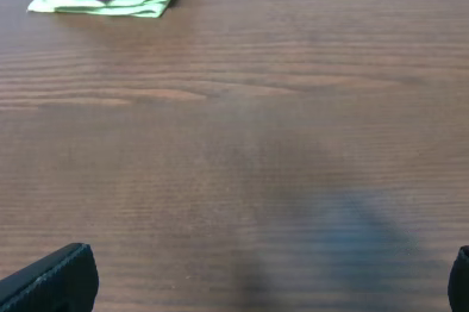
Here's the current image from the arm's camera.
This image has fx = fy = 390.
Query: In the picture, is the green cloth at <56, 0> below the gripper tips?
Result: No.
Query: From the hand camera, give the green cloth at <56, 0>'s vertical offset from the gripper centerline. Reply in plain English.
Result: In the wrist camera image, the vertical offset of the green cloth at <56, 0> from the gripper's pointing line is 1.6 cm up.
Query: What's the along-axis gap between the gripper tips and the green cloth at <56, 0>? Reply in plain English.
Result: Along the gripper's pointing direction, the green cloth at <56, 0> lies ahead of the fingertips by 34.8 cm.
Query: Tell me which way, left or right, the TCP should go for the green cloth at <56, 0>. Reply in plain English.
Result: From the hand's current position, the green cloth at <56, 0> is to the left.
